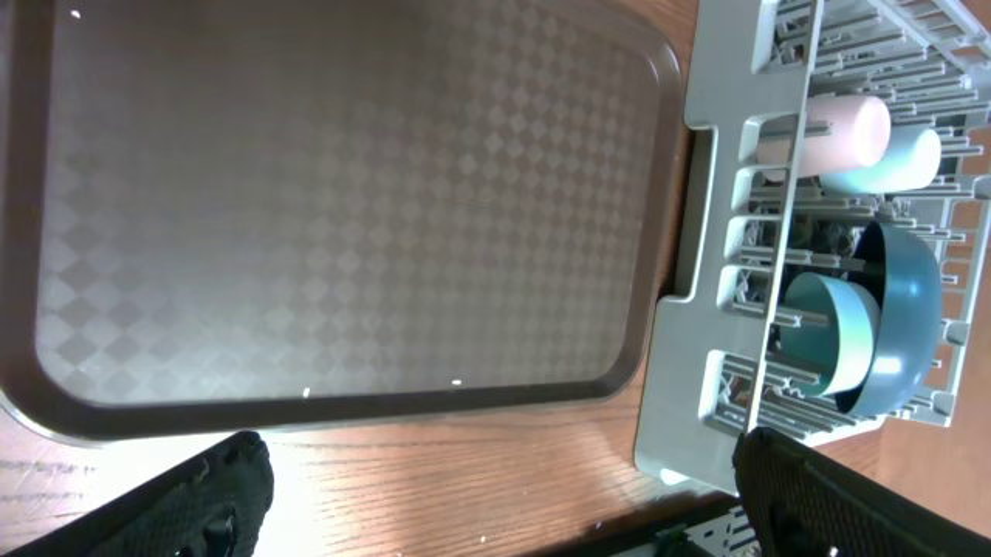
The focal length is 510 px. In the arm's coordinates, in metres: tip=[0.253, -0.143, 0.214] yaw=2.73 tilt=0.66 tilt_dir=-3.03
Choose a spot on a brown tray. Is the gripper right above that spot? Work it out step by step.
Brown tray: pixel (338, 208)
Spot straight below the gripper: (271, 290)
Offset right in the image ≈ 0.038 m
Offset up in the image ≈ 0.045 m
Image right, in the arm's axes = (cos(yaw), sin(yaw)) = (cos(2.73), sin(2.73)) = (-0.916, 0.400)
Image up, in the arm's axes = (-sin(yaw), cos(yaw)) = (-0.400, -0.916)
Move = offset right × image right + offset up × image up = 0.038 × (-0.916, 0.400) + 0.045 × (-0.400, -0.916) = (-0.053, -0.026) m
Target = tip + move = (0.253, -0.143) + (-0.053, -0.026) = (0.200, -0.169) m
Distance to move = √((-0.053)² + (-0.026)²) = 0.059 m
Lined up (within 0.02 m)? 0.059 ≥ 0.02, so no
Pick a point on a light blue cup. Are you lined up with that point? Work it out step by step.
Light blue cup: pixel (833, 347)
Spot straight below the gripper: (271, 290)
Offset right in the image ≈ 0.423 m
Offset up in the image ≈ -0.070 m
Image right, in the arm's axes = (cos(yaw), sin(yaw)) = (cos(2.73), sin(2.73)) = (-0.916, 0.400)
Image up, in the arm's axes = (-sin(yaw), cos(yaw)) = (-0.400, -0.916)
Move = offset right × image right + offset up × image up = 0.423 × (-0.916, 0.400) + (-0.070) × (-0.400, -0.916) = (-0.359, 0.233) m
Target = tip + move = (0.253, -0.143) + (-0.359, 0.233) = (-0.106, 0.090) m
Distance to move = √((-0.359)² + 0.233²) = 0.428 m
Lined up (within 0.02 m)? 0.428 ≥ 0.02, so no
